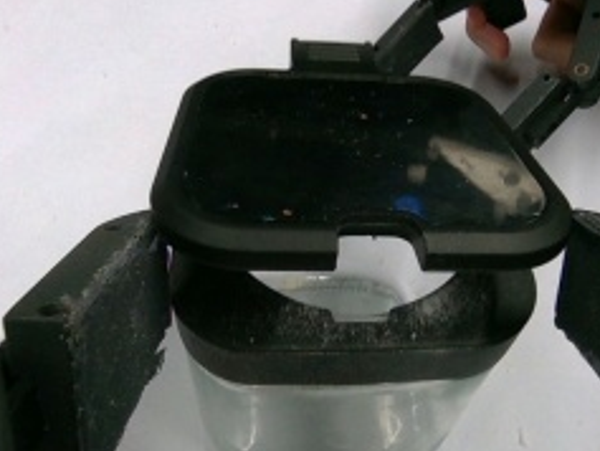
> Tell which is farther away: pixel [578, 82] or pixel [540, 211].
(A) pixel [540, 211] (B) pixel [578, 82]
(B)
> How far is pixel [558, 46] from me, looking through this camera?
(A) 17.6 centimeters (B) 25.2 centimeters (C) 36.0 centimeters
(B)
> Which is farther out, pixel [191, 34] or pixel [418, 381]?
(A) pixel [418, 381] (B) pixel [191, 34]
(B)
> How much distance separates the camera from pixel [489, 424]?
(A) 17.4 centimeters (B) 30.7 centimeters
(A)
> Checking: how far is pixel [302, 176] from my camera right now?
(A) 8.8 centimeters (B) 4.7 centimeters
(A)
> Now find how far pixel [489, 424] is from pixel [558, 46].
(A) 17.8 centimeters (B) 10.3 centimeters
(A)
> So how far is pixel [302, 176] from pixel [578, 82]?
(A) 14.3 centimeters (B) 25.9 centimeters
(A)
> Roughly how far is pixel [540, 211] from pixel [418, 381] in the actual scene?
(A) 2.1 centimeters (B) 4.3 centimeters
(B)
